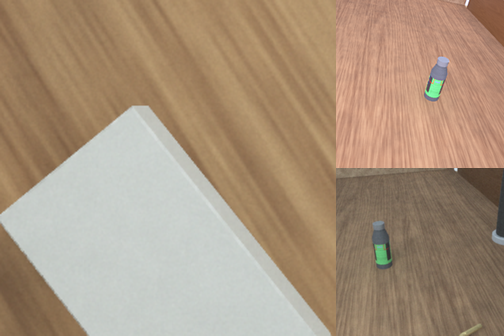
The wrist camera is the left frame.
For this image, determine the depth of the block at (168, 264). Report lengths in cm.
16.8 cm
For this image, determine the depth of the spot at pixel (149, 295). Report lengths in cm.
16.9 cm
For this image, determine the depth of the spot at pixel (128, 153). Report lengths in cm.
16.6 cm
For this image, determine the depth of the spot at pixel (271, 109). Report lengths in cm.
18.7 cm
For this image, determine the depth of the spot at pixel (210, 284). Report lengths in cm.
16.7 cm
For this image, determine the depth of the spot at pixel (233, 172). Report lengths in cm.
19.0 cm
